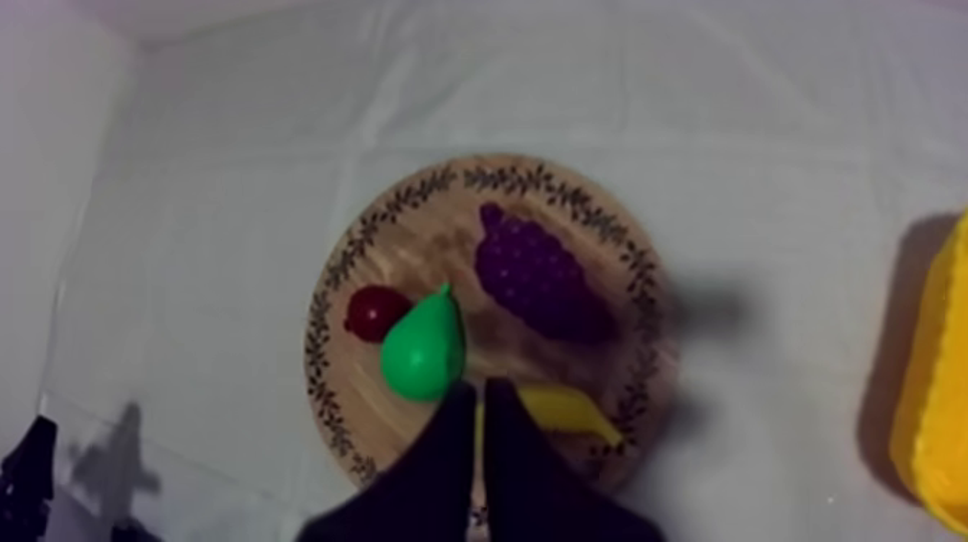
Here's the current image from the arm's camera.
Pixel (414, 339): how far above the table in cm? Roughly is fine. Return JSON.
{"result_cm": 5}
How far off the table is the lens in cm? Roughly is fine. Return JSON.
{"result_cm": 41}
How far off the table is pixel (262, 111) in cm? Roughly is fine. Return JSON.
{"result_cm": 0}
